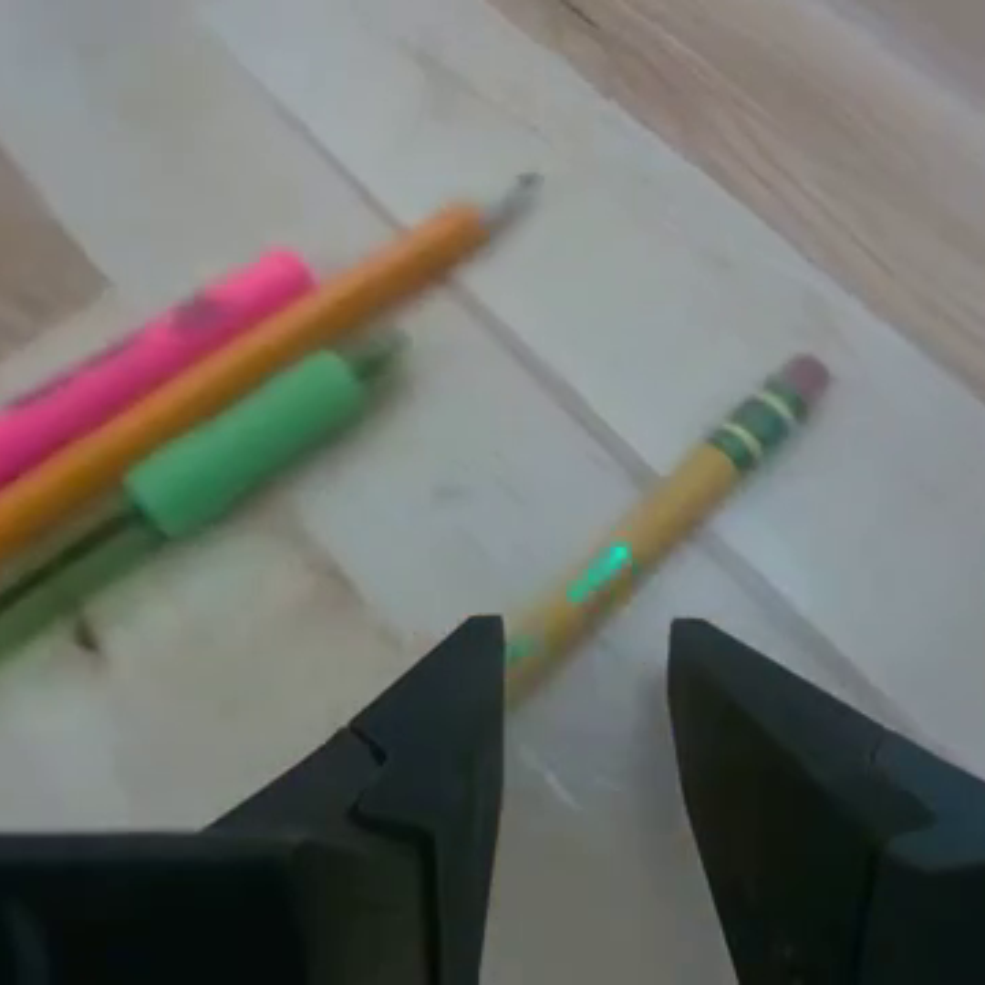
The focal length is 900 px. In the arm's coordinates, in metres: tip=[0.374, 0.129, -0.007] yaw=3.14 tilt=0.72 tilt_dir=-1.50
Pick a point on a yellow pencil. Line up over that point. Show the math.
Yellow pencil: at (679, 507)
Spot straight below the gripper: (588, 664)
Error right in the picture ≈ 0.013 m
Error up in the picture ≈ 0.022 m
Picture right, in the arm's axes = (cos(yaw), sin(yaw)) = (cos(3.14), sin(3.14)) = (-1.000, 0.002)
Picture up, in the arm's axes = (-sin(yaw), cos(yaw)) = (-0.002, -1.000)
Move = error right × picture right + error up × picture up = 0.013 × (-1.000, 0.002) + 0.022 × (-0.002, -1.000) = (-0.013, -0.022) m
Target = tip + move = (0.374, 0.129) + (-0.013, -0.022) = (0.361, 0.107) m
Length of the move = √((-0.013)² + (-0.022)²) = 0.026 m
Lined up to begin with (within 0.02 m)? 0.026 ≥ 0.02, so no
